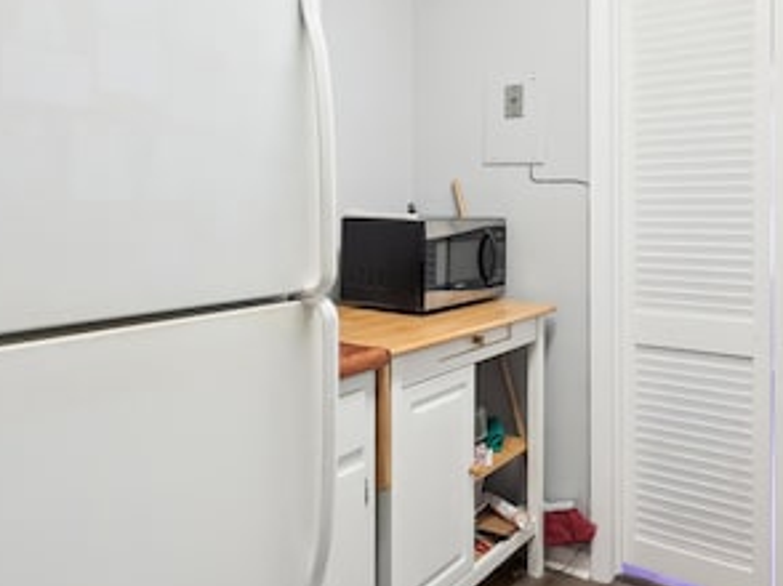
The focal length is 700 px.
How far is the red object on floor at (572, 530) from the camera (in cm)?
226.6
